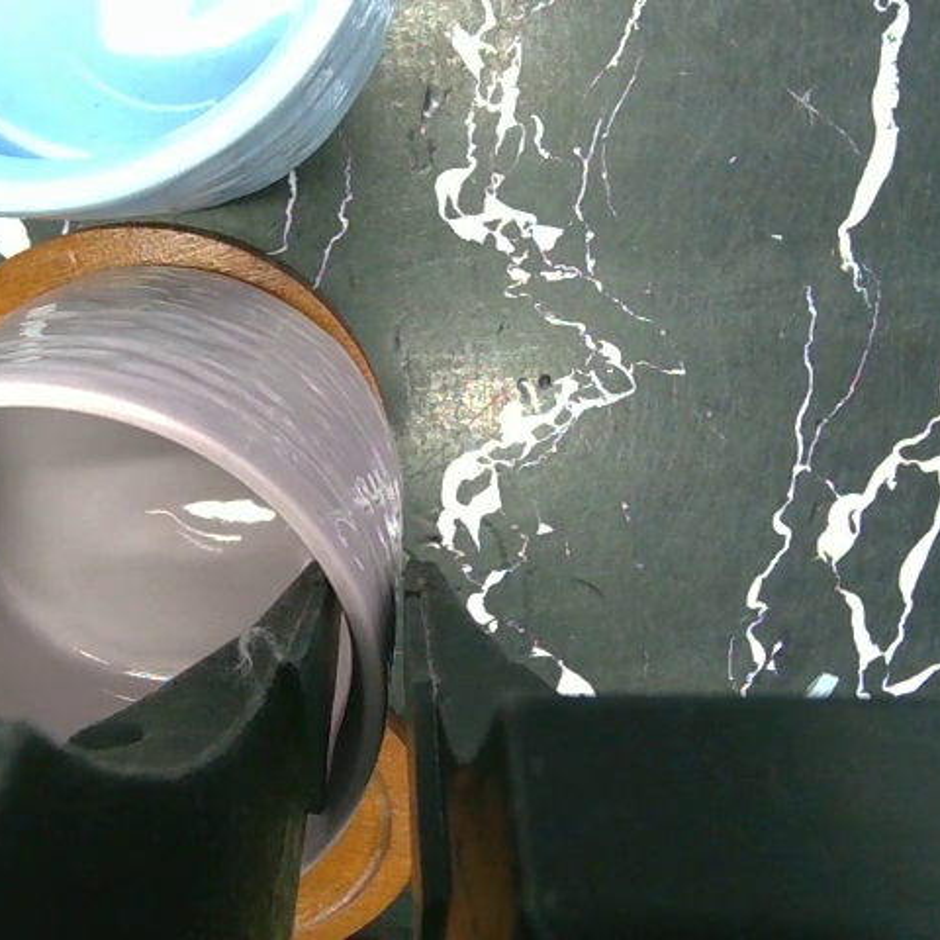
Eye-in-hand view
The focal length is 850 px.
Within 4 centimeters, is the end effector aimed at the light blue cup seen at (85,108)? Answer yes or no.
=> No
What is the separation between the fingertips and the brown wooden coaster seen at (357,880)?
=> 14.3 centimeters
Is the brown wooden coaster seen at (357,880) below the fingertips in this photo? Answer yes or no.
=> Yes
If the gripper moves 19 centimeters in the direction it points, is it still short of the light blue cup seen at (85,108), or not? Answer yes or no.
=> No
